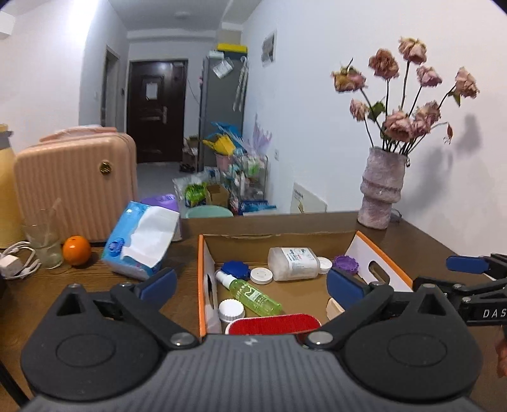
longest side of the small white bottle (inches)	3.7
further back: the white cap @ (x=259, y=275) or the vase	vase
